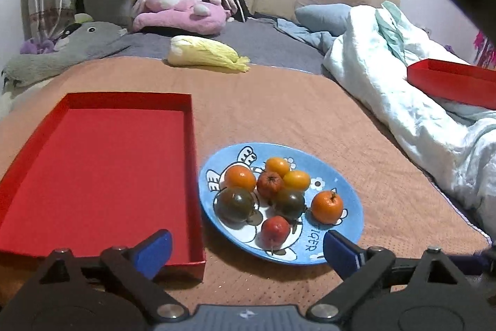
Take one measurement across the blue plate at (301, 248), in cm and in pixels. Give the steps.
Actual size ≈ 19.7 cm
Opposite edges: (198, 180), (363, 228)
Size in the image = √((363 − 198)² + (228 − 180)²) = 172 px
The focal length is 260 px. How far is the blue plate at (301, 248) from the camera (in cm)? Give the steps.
Distance from the camera = focal length × actual size ÷ size in the image = 260 × 19.7 ÷ 172 = 29.8 cm
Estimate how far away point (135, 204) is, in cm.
27.1
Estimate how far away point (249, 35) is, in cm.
104.9
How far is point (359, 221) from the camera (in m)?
0.288
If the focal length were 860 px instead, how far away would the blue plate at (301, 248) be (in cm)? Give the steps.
Distance from the camera = focal length × actual size ÷ size in the image = 860 × 19.7 ÷ 172 = 98.5 cm
